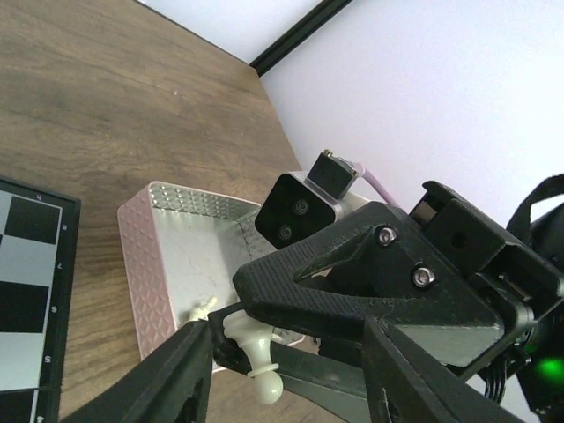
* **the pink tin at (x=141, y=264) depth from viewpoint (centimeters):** 29
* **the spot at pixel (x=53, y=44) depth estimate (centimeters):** 35
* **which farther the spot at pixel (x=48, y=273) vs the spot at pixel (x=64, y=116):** spot at pixel (x=64, y=116)
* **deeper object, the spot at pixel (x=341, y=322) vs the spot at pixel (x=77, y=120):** spot at pixel (x=77, y=120)
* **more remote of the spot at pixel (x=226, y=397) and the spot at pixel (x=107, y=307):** spot at pixel (x=226, y=397)
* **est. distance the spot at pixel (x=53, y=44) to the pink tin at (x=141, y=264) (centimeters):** 26
